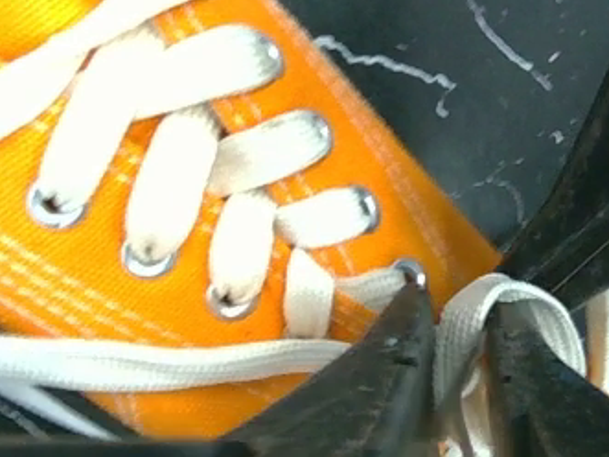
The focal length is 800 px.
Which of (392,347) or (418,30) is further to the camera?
(418,30)

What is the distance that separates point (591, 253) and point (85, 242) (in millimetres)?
84

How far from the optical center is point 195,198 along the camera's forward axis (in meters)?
0.14

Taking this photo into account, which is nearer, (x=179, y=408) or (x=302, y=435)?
(x=302, y=435)

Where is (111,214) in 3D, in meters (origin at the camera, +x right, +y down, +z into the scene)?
(-0.031, -0.002, 0.141)

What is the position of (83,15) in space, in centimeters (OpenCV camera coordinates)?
(-3.5, -3.4, 13.7)

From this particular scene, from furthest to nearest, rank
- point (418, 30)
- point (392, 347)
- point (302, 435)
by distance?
point (418, 30), point (392, 347), point (302, 435)

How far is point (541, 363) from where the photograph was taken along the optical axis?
10.5cm

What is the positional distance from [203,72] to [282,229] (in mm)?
30

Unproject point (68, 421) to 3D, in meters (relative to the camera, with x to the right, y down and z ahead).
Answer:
(-0.041, 0.035, 0.156)

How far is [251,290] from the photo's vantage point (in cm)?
14.6

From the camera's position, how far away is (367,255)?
0.14 metres

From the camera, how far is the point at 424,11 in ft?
0.72

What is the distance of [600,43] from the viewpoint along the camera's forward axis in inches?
9.97

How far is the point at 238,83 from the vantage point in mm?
140

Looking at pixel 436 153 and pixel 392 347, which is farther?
pixel 436 153

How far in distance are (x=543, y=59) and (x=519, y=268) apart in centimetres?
12.5

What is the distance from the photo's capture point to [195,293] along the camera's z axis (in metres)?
0.15

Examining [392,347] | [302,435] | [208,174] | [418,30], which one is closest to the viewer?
[302,435]

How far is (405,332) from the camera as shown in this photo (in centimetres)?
12.0

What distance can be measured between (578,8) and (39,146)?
182mm

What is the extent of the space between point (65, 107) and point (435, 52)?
4.64 inches

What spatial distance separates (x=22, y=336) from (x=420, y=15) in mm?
133
